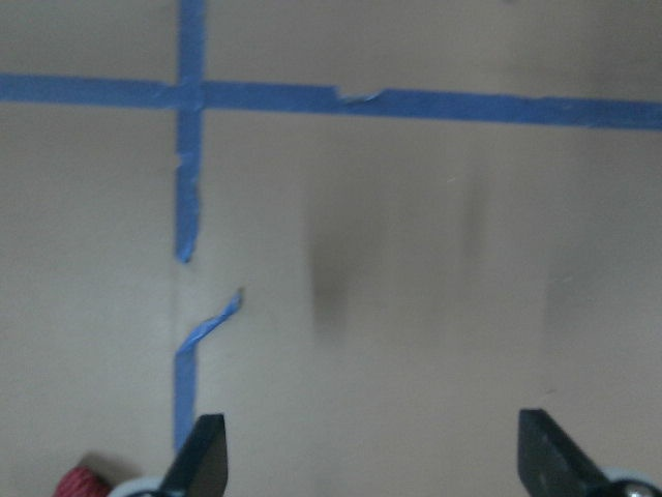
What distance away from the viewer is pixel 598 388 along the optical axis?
197 millimetres

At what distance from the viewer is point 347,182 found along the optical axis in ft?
0.604

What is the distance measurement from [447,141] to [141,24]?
0.121m

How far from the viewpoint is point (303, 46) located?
175mm

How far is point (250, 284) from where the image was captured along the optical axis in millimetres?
193

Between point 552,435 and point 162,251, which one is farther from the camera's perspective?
point 162,251

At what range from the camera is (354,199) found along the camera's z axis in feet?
0.608

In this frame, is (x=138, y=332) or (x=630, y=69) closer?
(x=630, y=69)

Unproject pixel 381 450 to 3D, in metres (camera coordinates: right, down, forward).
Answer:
(0.021, 0.086, 0.205)

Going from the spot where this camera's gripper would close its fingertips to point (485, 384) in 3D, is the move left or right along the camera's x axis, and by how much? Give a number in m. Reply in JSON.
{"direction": "right", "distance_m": 0.051}

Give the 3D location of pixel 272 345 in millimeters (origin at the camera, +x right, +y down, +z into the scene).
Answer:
(-25, 39, 198)

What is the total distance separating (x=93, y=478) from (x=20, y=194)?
0.125m

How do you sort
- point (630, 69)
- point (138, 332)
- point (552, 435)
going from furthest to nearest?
point (138, 332), point (630, 69), point (552, 435)

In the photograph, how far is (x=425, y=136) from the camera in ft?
0.591

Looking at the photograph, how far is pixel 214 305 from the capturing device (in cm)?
19.5

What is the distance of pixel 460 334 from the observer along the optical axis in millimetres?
195

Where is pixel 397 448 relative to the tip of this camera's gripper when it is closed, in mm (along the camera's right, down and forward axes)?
(16, 27, 44)

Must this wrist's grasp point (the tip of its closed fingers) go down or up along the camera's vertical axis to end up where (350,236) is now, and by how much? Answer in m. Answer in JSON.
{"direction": "up", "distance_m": 0.063}

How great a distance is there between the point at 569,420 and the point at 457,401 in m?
0.048

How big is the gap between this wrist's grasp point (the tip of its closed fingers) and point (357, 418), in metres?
0.044

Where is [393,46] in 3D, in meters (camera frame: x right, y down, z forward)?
(0.022, -0.074, 0.174)

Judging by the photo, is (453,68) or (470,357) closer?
(453,68)

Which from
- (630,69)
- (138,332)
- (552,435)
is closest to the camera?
(552,435)

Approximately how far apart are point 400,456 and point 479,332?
0.208 ft

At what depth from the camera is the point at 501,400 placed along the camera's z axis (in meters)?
0.200

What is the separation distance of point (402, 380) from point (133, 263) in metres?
0.119

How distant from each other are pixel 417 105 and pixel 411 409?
123 millimetres
